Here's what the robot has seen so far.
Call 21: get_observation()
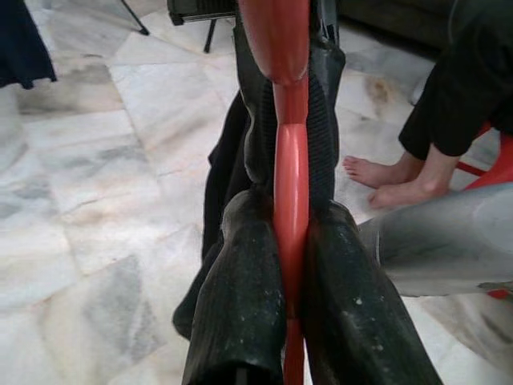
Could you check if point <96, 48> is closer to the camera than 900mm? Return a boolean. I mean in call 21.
False

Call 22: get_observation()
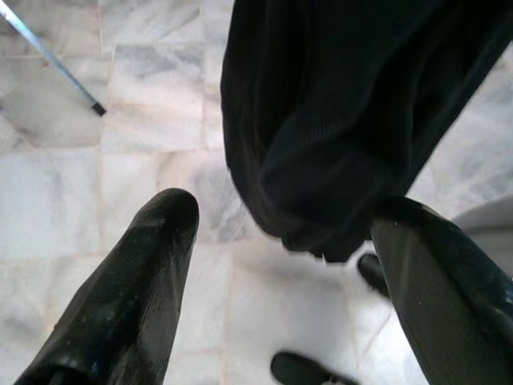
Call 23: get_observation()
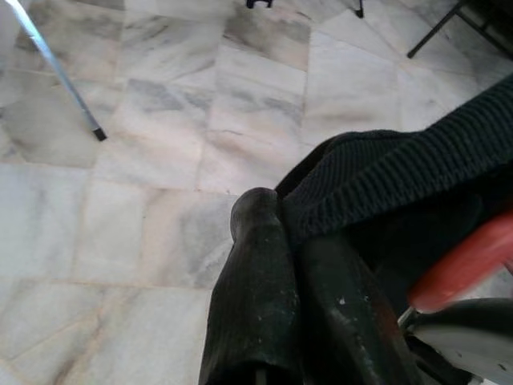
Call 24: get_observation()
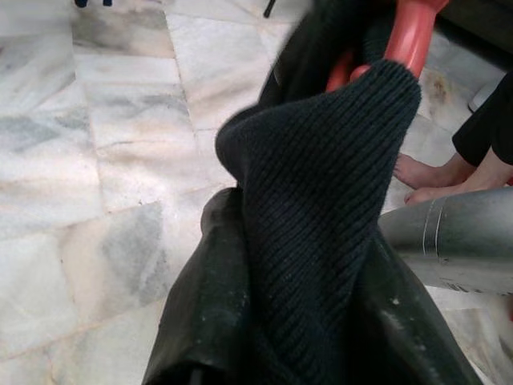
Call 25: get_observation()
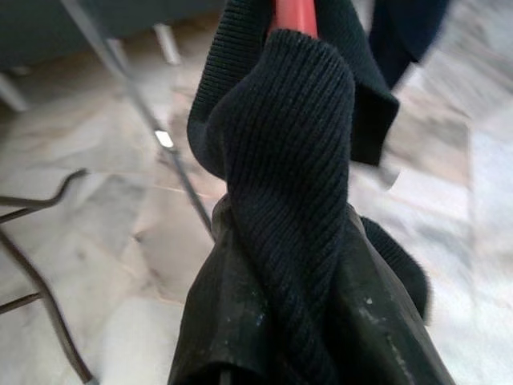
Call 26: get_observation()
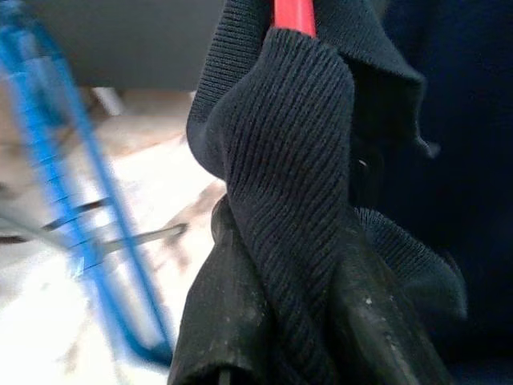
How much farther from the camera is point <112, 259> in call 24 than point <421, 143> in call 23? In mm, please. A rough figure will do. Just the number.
700

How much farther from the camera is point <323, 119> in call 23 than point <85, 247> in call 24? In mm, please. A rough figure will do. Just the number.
244

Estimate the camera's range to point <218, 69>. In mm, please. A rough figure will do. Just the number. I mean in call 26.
93

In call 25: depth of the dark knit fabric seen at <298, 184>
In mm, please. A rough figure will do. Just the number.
59

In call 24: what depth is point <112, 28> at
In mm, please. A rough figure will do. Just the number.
1075

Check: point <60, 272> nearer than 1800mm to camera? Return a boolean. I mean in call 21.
True

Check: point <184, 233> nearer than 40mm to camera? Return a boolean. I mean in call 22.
False

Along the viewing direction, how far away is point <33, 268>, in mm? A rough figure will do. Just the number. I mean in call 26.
940

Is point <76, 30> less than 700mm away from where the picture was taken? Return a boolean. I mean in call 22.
False

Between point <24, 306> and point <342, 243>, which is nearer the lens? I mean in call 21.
point <342, 243>

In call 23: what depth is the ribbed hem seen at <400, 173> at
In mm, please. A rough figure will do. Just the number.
62

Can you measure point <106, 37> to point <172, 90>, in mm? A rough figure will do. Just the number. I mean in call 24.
303

